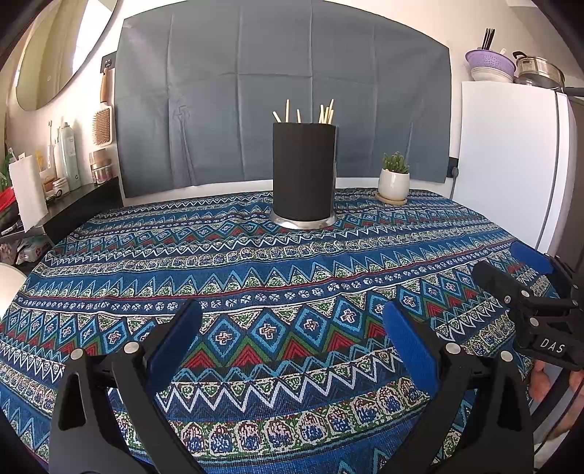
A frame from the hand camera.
Estimate the distance from the camera to point column 446, row 287. (Unit: millimeters) Digits only. 216
I need to know: is point column 266, row 280 over 400 mm from the camera? nope
Need depth of point column 258, row 205 from the camera. (Unit: millimeters) Digits only. 442
Is point column 179, row 204 farther from the camera than point column 453, row 160, or is it the other way around? point column 453, row 160
Distance from camera: which is greater, point column 287, row 419 or point column 154, row 346? point column 287, row 419
Measure how far point column 287, row 419 and point column 258, row 205 are from each other. (Unit: millimeters) Digits only. 385
